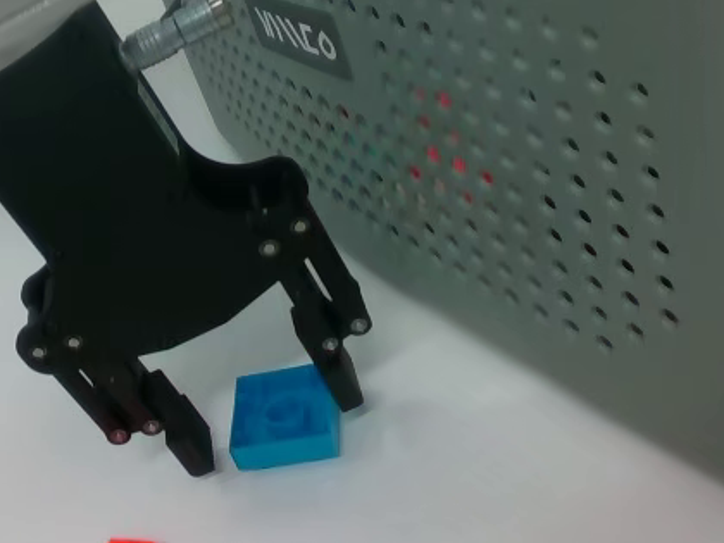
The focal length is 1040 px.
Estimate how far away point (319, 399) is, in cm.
31.9
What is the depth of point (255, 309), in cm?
37.7
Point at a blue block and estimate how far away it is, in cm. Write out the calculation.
Location: (287, 414)
Edges: (233, 426), (338, 408)
Size in the image = sqrt((338 - 233)^2 + (426 - 408)^2) = 107 px
Actual size ≈ 3.3 cm
Distance = focal length * actual size / size in the image = 1040 * 3.3 / 107 = 32.1 cm
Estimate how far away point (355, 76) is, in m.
0.29
